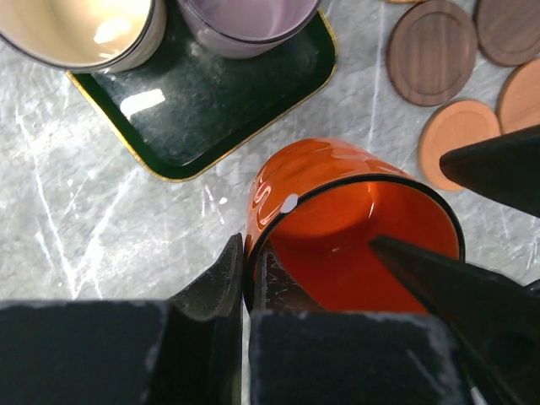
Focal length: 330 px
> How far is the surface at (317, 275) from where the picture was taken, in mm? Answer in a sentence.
In camera coordinates, the surface at (317, 275) has a depth of 184 mm.
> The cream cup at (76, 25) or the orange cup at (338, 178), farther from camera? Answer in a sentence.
From the camera's viewpoint, the farther of the cream cup at (76, 25) and the orange cup at (338, 178) is the cream cup.
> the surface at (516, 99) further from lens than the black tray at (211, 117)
Yes.
